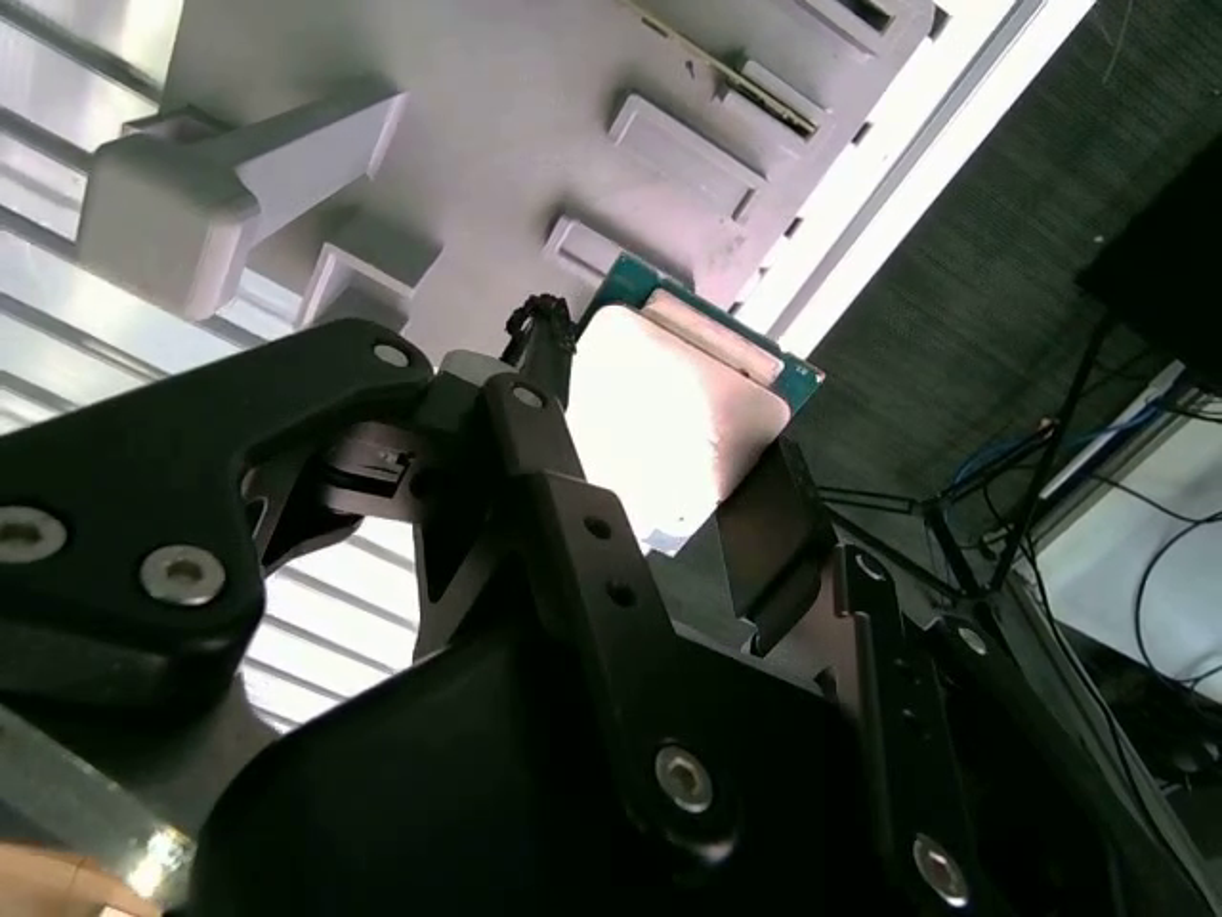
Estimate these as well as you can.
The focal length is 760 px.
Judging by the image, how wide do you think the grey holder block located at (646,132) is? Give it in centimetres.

Roughly 1.7 centimetres.

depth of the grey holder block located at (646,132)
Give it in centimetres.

Its depth is about 25.7 centimetres.

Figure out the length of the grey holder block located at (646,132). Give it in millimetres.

It measures roughly 55 millimetres.

